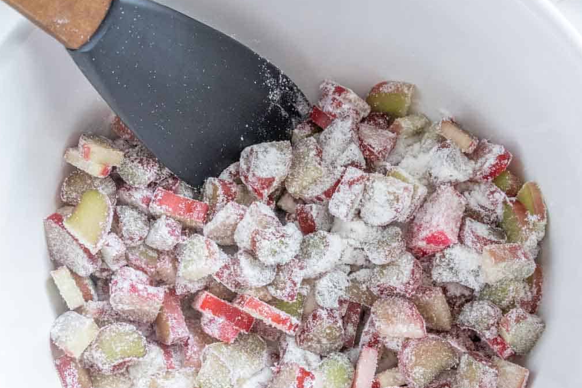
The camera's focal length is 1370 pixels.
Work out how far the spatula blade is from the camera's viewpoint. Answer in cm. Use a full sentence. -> From the lens, the spatula blade is about 51.6 centimetres away.
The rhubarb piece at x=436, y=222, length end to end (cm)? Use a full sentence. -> In real life, the rhubarb piece at x=436, y=222 is about 2.6 centimetres long.
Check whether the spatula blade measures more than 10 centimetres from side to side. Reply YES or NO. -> NO
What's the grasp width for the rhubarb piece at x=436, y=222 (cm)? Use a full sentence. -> Measured across, the rhubarb piece at x=436, y=222 comes to 1.7 centimetres.
